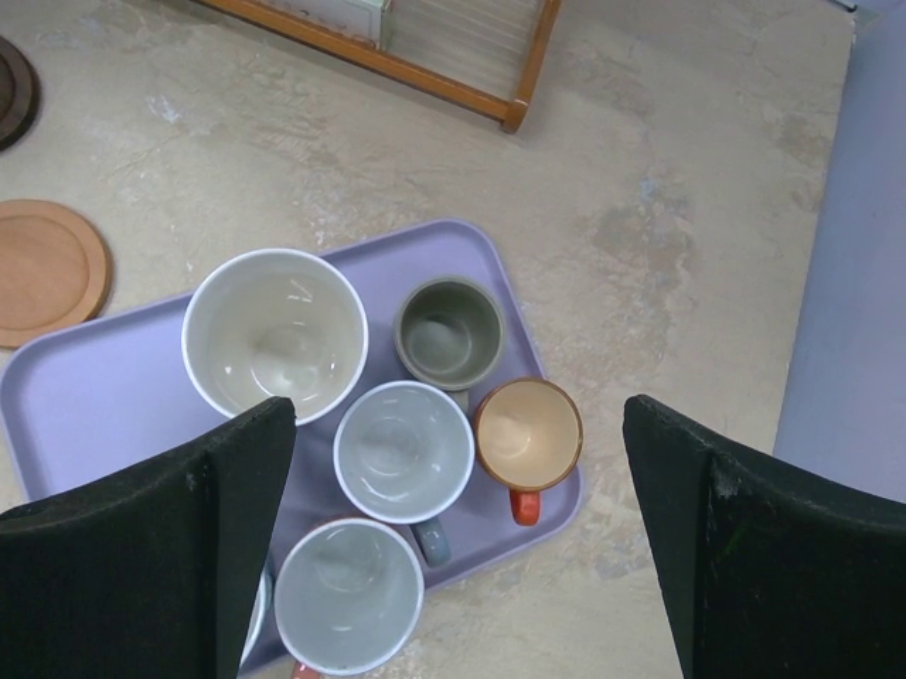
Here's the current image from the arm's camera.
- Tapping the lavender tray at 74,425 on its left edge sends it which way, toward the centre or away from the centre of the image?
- toward the centre
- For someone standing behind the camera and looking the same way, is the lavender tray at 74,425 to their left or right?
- left
